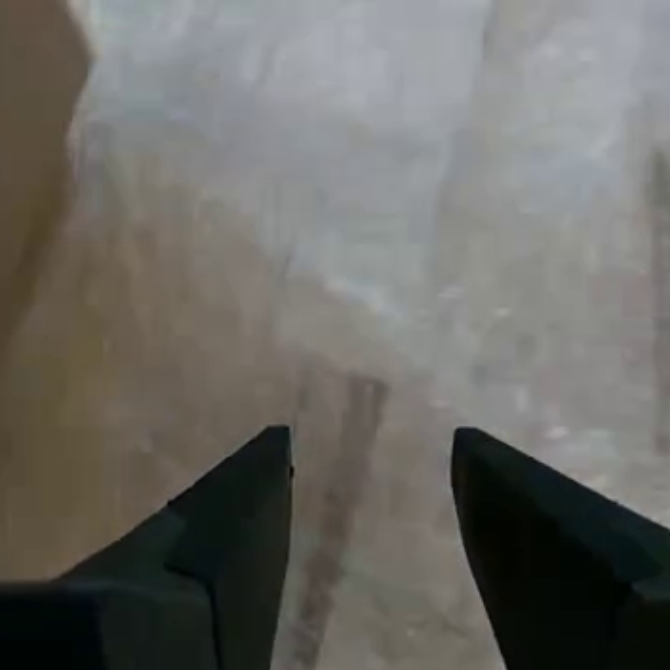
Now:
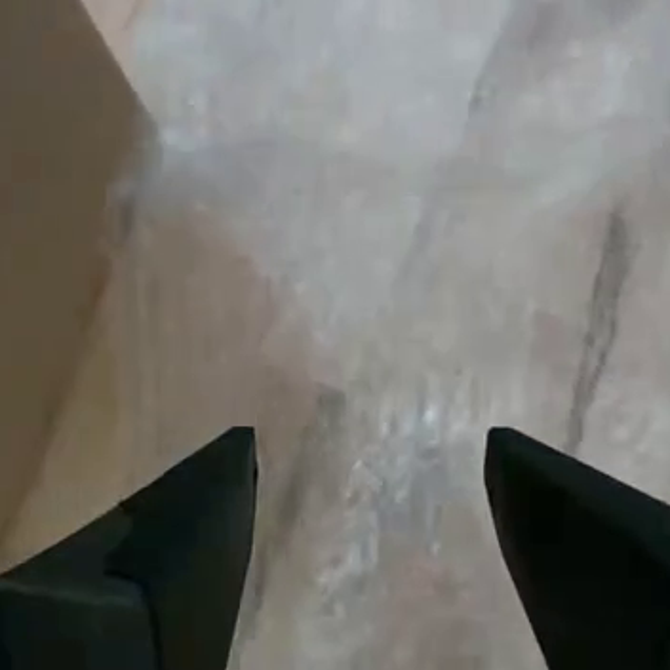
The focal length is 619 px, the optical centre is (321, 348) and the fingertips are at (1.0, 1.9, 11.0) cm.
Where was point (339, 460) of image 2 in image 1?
[387, 450]
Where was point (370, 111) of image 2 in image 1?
[369, 68]
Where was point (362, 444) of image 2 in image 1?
[413, 431]
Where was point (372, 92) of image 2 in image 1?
[368, 48]
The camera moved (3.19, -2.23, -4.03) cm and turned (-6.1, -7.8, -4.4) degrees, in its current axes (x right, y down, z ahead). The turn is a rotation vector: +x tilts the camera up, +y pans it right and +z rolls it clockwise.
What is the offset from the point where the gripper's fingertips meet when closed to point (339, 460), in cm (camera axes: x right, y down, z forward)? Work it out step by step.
Same point in image 1: (387, 450)
Lens distortion: small
Corrected for the turn = (387, 450) rotated by (6.1, 7.8, 4.4) degrees = (467, 393)
Parallax in x = 467 − 339 = 128 px
Pixels from centre = 467 − 321 = 146 px
Depth = (focal length × move right − pixels from centre × move ahead) ÷ parallax = (619 × 3.19 − 146 × (-4.03)) ÷ 128 = (1974.61 − (-588.38)) ÷ 128 = 2562.99 ÷ 128 = 20.0 cm
Right of the camera = (x − centre x) × depth ÷ focal length = (339 − 321) × 20.0 ÷ 619 = 0.6 cm
Down from the camera = (y − centre y) × depth ÷ focal length = (460 − 348) × 20.0 ÷ 619 = 3.6 cm
From the fingertips = (right, down, depth) − fingertips = (0.6, 3.6, 20.0) − (1.0, 1.9, 11.0) = (-0.4, 1.7, 9.0) cm
If I closed now, would that point be between the fingertips? no
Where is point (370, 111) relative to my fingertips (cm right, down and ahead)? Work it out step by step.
Same point in image 1: (369, 68)
Lens distortion: small
Corrected for the turn = (369, 68) rotated by (6.1, 7.8, 4.4) degrees = (487, -15)
Parallax in y = -15 − 111 = -126 px
Pixels from centre = -15 − 348 = -363 px
Depth = (focal length × move down − pixels from centre × move ahead) ÷ parallax = (619 × (-2.23) − (-363) × (-4.03)) ÷ (-126) = (-1380.37 − 1462.89) ÷ (-126) = -2843.26 ÷ (-126) = 22.6 cm
Right of the camera = (x − centre x) × depth ÷ focal length = (370 − 321) × 22.6 ÷ 619 = 1.8 cm
Down from the camera = (y − centre y) × depth ÷ focal length = (111 − 348) × 22.6 ÷ 619 = -8.7 cm
From the fingertips = (right, down, depth) − fingertips = (1.8, -8.7, 22.6) − (1.0, 1.9, 11.0) = (0.8, -10.6, 11.6) cm
If I closed now, would that point be between the fingertips? no
